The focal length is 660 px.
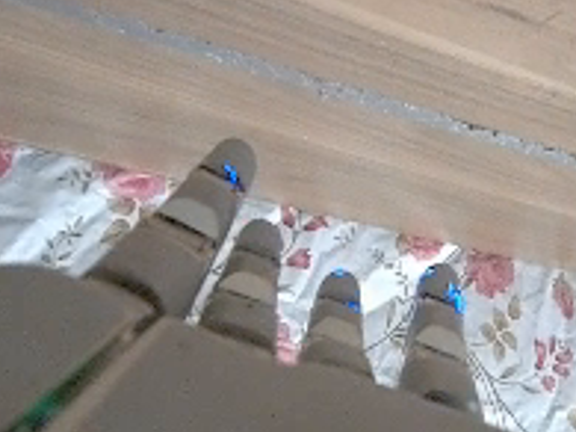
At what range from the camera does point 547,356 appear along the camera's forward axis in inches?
26.51

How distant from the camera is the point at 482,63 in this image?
0.337m

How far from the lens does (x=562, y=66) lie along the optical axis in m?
0.324

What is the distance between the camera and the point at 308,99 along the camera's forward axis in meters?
0.412

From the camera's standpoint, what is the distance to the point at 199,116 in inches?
18.47

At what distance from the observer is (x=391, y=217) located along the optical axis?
617 millimetres

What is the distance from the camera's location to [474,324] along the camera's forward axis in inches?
26.15

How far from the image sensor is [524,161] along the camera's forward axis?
0.445 m

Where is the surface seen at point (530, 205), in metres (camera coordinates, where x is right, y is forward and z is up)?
(0.205, 0.524, 0.008)

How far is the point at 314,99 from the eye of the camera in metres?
0.410

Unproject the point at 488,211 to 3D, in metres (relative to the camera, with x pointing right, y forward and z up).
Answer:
(0.179, 0.556, 0.004)

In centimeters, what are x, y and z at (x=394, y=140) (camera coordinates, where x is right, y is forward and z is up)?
(7.6, 44.9, 4.8)
